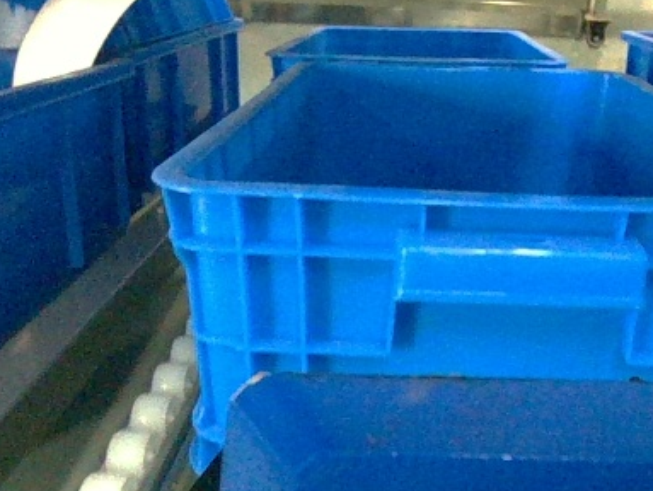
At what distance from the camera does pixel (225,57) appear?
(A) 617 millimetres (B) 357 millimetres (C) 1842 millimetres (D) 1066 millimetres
(D) 1066 millimetres
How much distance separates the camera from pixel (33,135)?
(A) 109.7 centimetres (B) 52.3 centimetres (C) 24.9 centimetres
(B) 52.3 centimetres
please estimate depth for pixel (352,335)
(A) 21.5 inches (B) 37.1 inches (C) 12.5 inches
(C) 12.5 inches
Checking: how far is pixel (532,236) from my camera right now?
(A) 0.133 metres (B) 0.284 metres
(B) 0.284 metres
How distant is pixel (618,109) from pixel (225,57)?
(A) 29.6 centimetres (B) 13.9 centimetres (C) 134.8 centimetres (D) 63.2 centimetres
(D) 63.2 centimetres
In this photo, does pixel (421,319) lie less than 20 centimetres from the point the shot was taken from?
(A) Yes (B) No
(B) No
